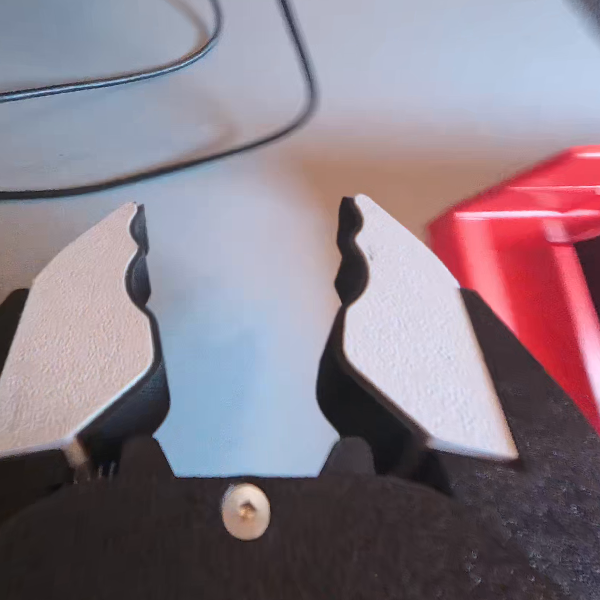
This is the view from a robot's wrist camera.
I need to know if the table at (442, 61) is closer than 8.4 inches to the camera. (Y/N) N
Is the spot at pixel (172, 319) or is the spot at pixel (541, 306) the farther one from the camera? Of the spot at pixel (172, 319) and the spot at pixel (541, 306), the more remote from the camera is the spot at pixel (541, 306).
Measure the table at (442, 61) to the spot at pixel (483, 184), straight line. The segment joining the table at (442, 61) and the spot at pixel (483, 184) has a length of 3.7 inches.
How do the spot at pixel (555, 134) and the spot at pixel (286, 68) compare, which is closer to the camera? Comparing how far the spot at pixel (555, 134) and the spot at pixel (286, 68) are from the camera, the nearer is the spot at pixel (286, 68).
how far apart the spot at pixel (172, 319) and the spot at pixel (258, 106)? The real-world distance between the spot at pixel (172, 319) and the spot at pixel (258, 106) is approximately 5.5 inches.
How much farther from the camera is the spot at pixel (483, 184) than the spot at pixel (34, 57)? The depth gap between the spot at pixel (34, 57) and the farther spot at pixel (483, 184) is 2.6 inches.
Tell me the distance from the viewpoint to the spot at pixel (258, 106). Along the camera's viewing axis, the spot at pixel (258, 106) is 9.2 inches out.
